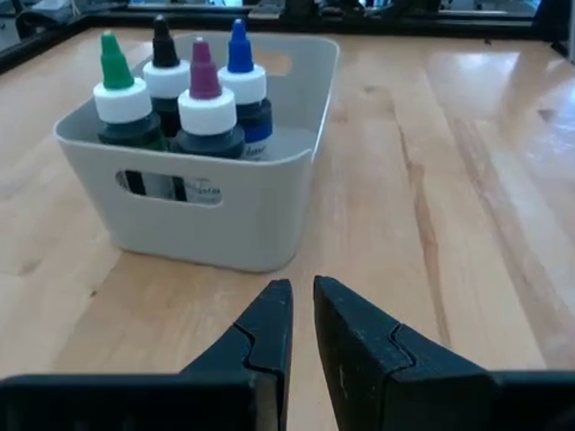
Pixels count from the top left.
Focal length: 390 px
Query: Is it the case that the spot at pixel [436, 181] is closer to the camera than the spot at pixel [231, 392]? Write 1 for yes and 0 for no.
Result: 0
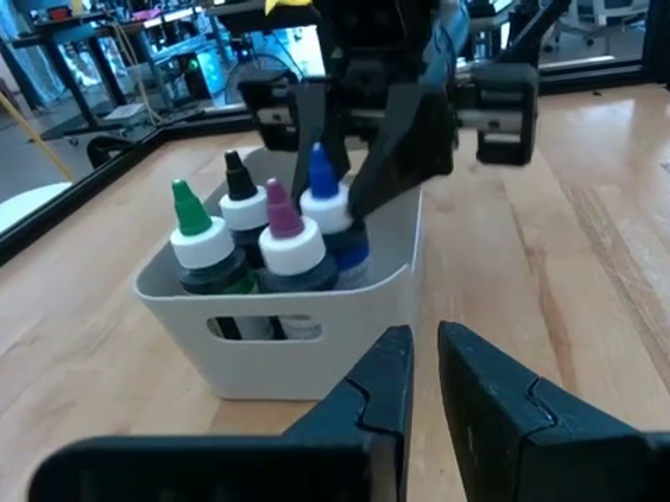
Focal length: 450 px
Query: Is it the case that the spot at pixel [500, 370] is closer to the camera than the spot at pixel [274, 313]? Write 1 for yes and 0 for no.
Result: 1
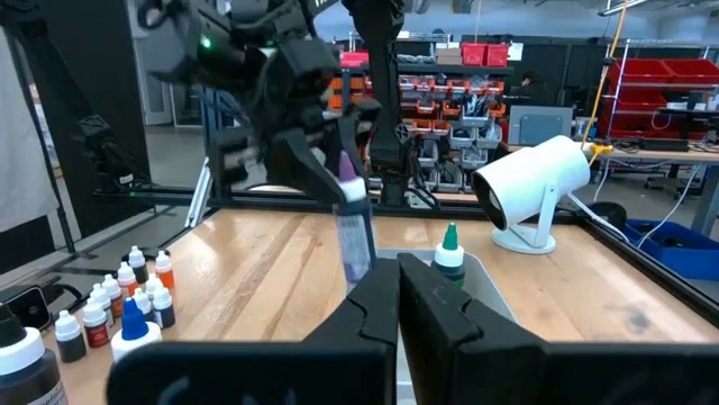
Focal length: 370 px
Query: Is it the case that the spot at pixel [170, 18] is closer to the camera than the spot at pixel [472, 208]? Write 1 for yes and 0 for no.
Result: 1
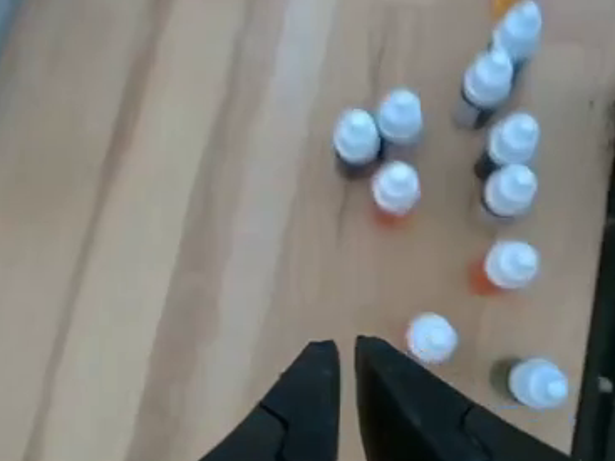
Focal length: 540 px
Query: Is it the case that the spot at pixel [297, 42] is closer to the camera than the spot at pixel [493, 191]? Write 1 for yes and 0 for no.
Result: 0
